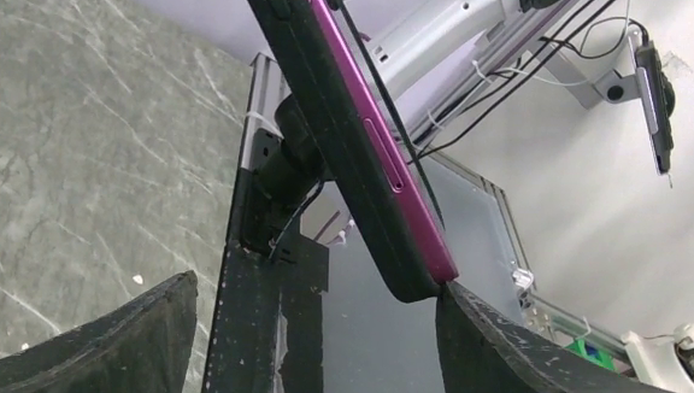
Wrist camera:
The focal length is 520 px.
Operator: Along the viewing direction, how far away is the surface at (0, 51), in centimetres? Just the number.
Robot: 50.6
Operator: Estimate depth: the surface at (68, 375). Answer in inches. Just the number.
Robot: 3.0
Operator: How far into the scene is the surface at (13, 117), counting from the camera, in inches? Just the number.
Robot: 18.4
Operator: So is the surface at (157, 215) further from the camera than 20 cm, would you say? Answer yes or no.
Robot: yes
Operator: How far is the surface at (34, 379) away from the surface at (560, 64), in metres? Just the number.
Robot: 0.879
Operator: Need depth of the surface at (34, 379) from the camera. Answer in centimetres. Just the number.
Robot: 7.3
